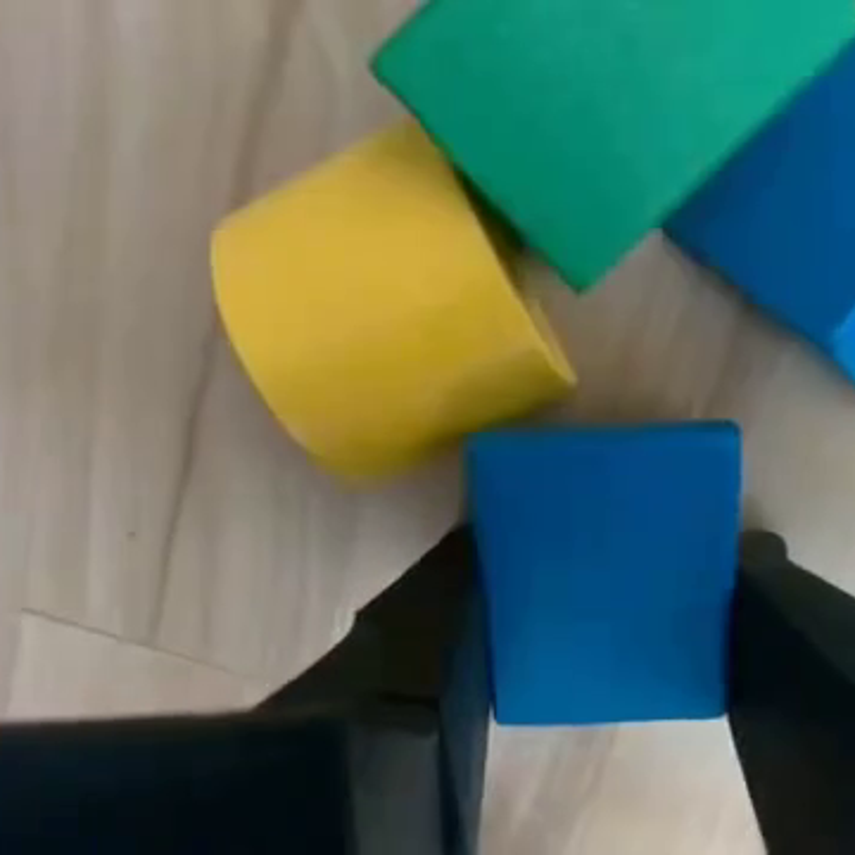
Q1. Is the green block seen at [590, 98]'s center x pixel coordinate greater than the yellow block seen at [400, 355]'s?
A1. Yes

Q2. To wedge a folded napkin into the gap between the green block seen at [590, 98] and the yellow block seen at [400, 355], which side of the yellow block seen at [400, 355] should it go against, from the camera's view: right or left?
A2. Right

